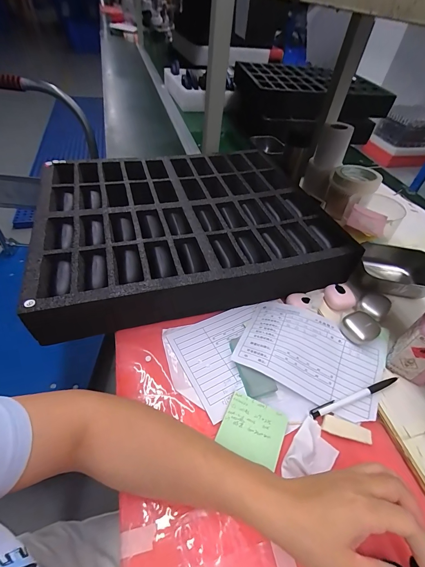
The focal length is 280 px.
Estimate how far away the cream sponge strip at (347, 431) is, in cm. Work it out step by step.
Opposite edges: (322, 421), (372, 439)
Real size across the view ≈ 6.9 cm
Size in pixels = sqrt((372 - 322)^2 + (439 - 421)^2) = 53 px
Distance = focal length * real size / size in pixels = 280 * 6.9 / 53 = 36.5 cm
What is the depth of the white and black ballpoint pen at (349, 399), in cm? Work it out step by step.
Opposite edges: (310, 415), (397, 380)
Real size across the view ≈ 12.9 cm
Size in pixels = sqrt((397 - 310)^2 + (415 - 380)^2) = 94 px
Distance = focal length * real size / size in pixels = 280 * 12.9 / 94 = 38.4 cm
